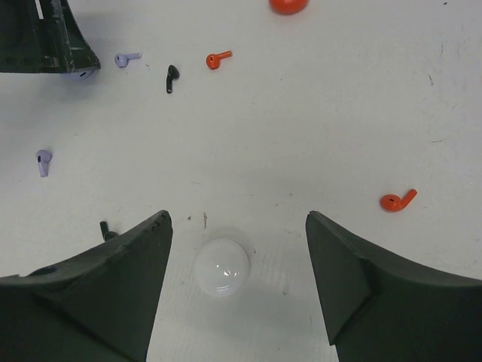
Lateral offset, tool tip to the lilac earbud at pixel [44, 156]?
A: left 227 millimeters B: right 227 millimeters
A
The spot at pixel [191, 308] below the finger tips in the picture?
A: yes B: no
A
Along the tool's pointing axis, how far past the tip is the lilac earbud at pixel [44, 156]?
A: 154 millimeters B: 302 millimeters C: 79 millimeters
A
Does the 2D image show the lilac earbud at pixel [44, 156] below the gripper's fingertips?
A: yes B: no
B
